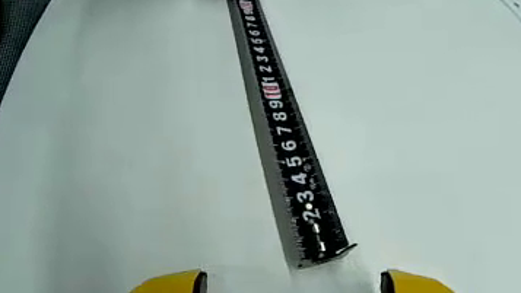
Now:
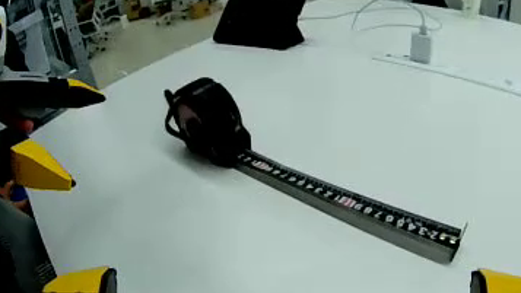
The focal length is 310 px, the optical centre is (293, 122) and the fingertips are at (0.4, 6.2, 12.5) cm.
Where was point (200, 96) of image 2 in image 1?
out of view
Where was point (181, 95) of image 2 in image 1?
out of view
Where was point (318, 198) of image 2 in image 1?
[253, 68]
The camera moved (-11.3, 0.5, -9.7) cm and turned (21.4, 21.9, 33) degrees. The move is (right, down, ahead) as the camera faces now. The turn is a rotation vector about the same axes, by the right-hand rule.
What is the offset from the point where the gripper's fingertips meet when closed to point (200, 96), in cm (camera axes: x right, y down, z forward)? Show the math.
In image 1: out of view, so can't triangulate
Depth ≈ 29.9 cm
Right of the camera ≈ -9.3 cm
Down from the camera ≈ -2.5 cm
Offset = (right, down, depth) - fingertips = (-9.3, -2.5, 29.9) - (0.4, 6.2, 12.5) = (-9.7, -8.7, 17.4) cm
Would closing now pinch that exact spot? no
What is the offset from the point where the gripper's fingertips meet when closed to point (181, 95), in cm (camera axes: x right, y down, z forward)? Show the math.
In image 1: out of view, so can't triangulate
Depth ≈ 31.1 cm
Right of the camera ≈ -11.8 cm
Down from the camera ≈ -2.8 cm
Offset = (right, down, depth) - fingertips = (-11.8, -2.8, 31.1) - (0.4, 6.2, 12.5) = (-12.2, -9.0, 18.6) cm
Would closing now pinch that exact spot? no
